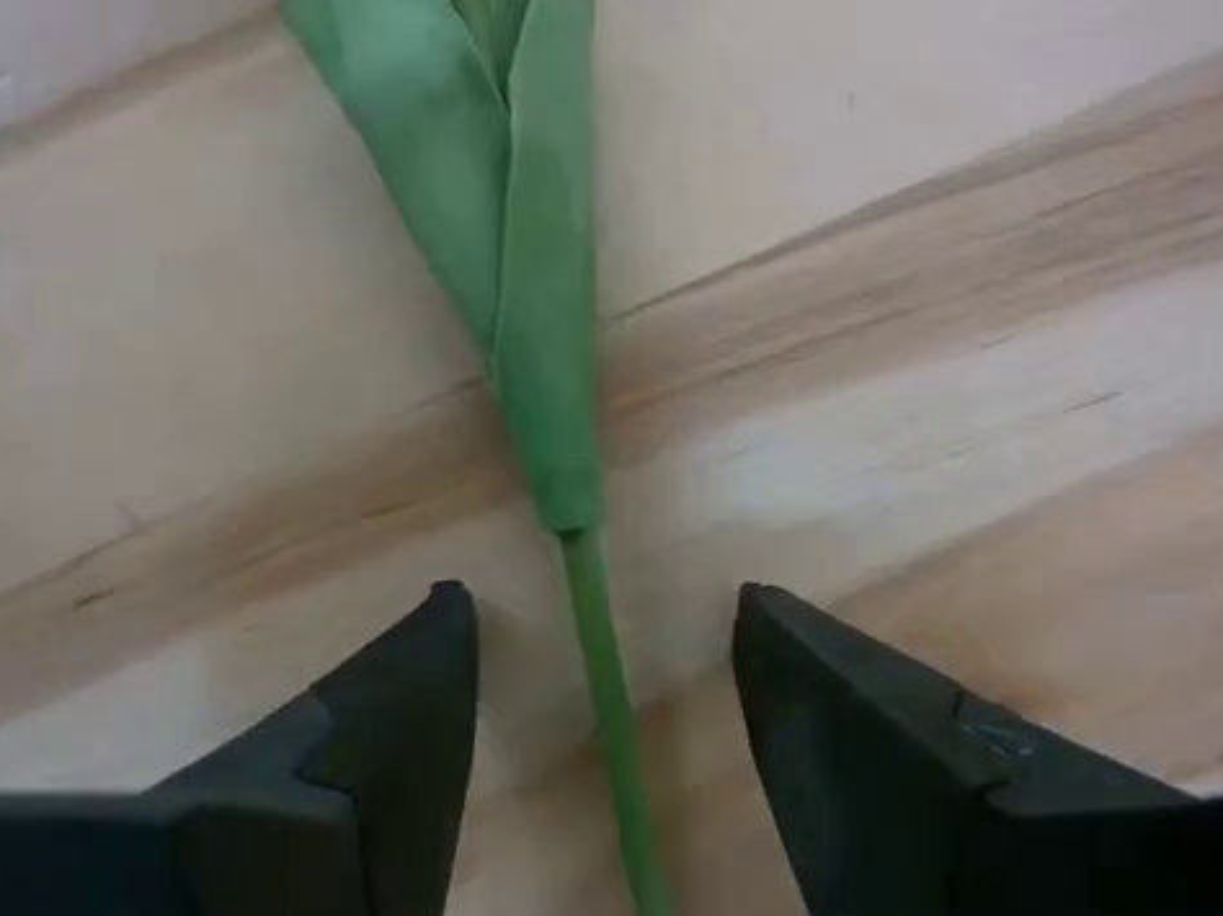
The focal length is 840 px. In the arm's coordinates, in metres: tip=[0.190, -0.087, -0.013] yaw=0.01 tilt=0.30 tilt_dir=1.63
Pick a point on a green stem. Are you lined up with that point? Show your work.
Green stem: pixel (581, 543)
Where the gripper would land: (611, 618)
Gap right in the image: about -0.004 m
Gap up in the image: about 0.011 m
Image right, in the arm's axes = (cos(yaw), sin(yaw)) = (cos(0.01), sin(0.01)) = (1.000, 0.010)
Image up, in the arm's axes = (-sin(yaw), cos(yaw)) = (-0.010, 1.000)
Move = gap right * image right + gap up * image up = -0.004 * (1.000, 0.010) + 0.011 * (-0.010, 1.000) = (-0.004, 0.011) m
Goal = tip + move = (0.190, -0.087) + (-0.004, 0.011) = (0.186, -0.076) m
Distance to move = sqrt((-0.004)^2 + 0.011^2) = 0.012 m
Lined up (within 0.02 m)? 0.012 < 0.02, so yes
